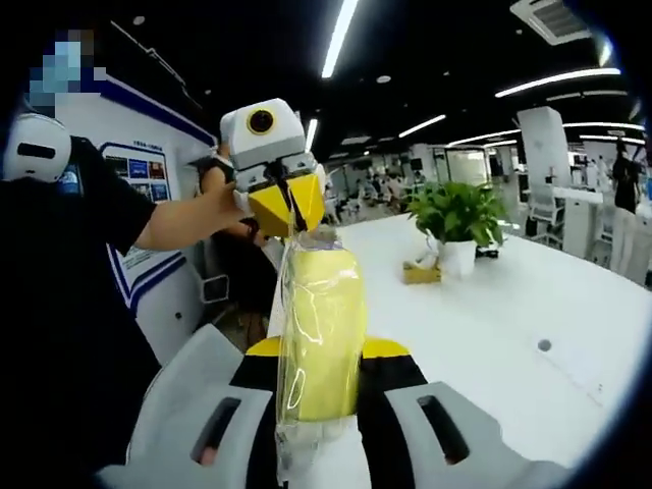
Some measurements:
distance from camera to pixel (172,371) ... 0.234 meters
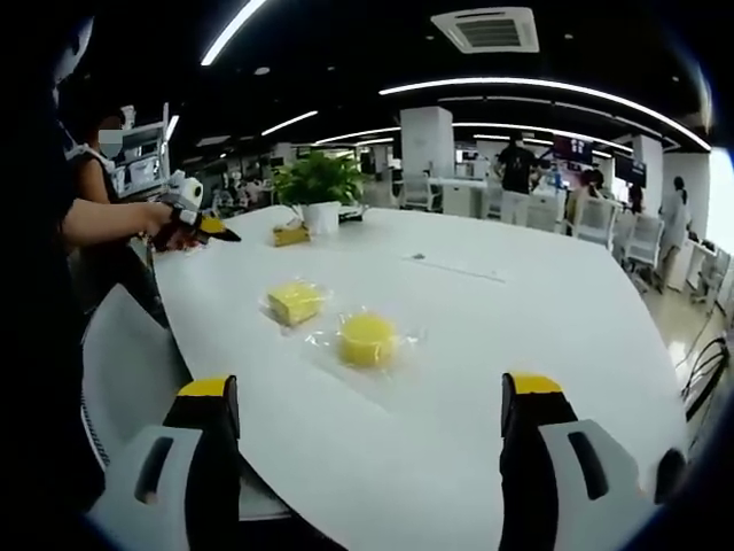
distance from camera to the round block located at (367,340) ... 0.310 meters
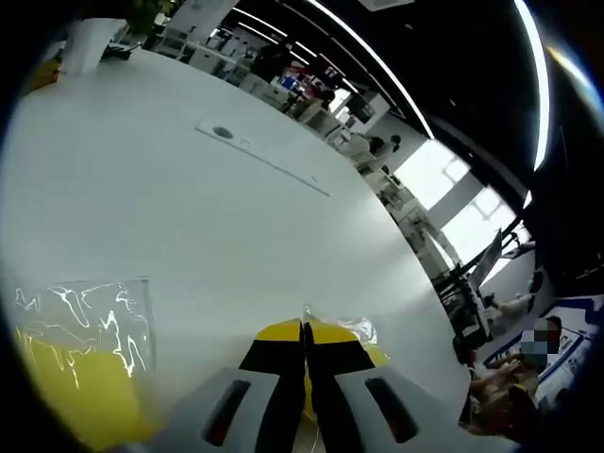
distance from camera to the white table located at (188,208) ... 0.156 meters
